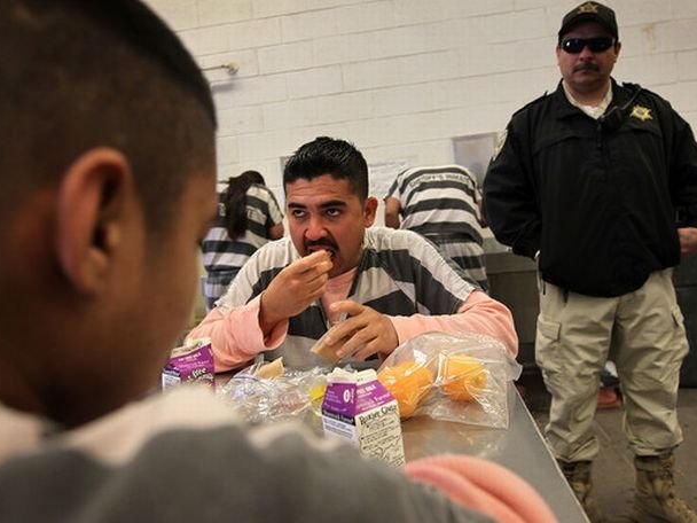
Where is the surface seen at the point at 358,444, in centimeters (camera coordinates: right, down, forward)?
(1, 23, 72)

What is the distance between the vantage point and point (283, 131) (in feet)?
12.0

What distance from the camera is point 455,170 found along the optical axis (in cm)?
285

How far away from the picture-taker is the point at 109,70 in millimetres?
327

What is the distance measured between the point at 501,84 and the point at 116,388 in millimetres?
3406

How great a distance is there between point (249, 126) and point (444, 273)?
101 inches

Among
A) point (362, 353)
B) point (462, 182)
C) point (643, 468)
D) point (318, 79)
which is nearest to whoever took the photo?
point (362, 353)

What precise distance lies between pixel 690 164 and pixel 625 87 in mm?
349

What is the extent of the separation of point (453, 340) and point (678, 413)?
2.12 m

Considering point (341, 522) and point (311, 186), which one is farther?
point (311, 186)

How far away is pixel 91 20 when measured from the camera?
0.33m

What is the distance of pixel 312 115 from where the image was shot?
11.8 feet

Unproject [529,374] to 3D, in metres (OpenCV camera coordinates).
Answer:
(1.05, 0.66, 3.31)

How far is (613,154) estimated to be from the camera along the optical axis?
1870mm

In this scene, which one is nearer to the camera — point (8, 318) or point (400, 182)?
point (8, 318)

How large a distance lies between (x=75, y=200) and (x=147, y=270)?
70 millimetres

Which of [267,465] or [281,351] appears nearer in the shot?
[267,465]

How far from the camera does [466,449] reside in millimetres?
793

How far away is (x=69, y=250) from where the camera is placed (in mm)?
289

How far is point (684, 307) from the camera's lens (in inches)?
109

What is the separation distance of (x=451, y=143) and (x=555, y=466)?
2.93 meters

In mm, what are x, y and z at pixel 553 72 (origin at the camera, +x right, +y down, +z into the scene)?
(1197, -1103, 3318)

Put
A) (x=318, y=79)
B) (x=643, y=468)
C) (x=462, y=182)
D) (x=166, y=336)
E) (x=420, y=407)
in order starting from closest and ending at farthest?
1. (x=166, y=336)
2. (x=420, y=407)
3. (x=643, y=468)
4. (x=462, y=182)
5. (x=318, y=79)
